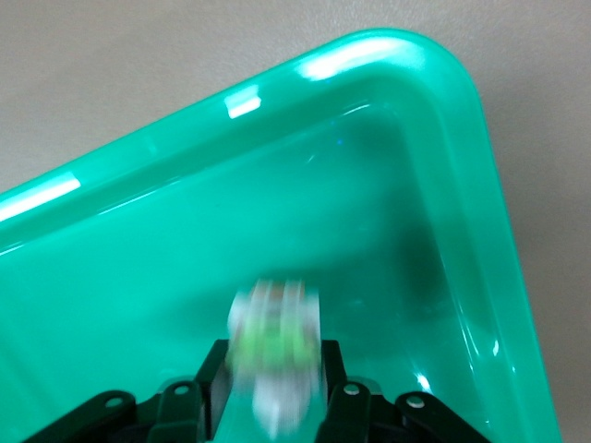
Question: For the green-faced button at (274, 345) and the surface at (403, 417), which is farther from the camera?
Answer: green-faced button at (274, 345)

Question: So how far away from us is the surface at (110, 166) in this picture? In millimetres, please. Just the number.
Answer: 159

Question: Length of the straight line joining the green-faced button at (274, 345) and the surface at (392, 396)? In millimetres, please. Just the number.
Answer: 103

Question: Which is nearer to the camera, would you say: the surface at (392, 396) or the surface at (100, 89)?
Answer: surface at (100, 89)

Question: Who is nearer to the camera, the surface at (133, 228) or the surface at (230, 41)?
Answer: surface at (230, 41)

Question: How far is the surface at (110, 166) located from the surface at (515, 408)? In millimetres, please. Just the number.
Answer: 218

